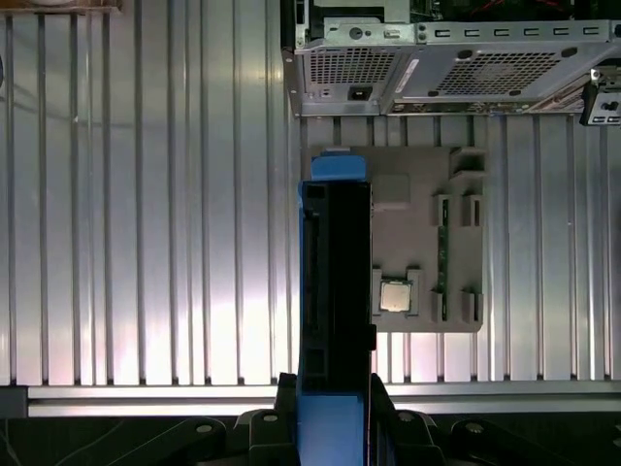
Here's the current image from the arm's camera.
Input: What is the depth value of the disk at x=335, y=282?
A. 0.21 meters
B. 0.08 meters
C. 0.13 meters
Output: C
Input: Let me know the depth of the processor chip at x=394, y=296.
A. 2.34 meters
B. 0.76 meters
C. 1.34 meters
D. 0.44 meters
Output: D
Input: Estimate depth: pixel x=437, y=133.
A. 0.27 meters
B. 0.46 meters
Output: B
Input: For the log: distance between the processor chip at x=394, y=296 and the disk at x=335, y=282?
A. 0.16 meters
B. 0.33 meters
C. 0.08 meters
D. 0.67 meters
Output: B
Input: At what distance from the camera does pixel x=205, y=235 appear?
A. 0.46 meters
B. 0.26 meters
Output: A
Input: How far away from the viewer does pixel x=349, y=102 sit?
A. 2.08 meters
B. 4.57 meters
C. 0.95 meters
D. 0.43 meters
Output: D
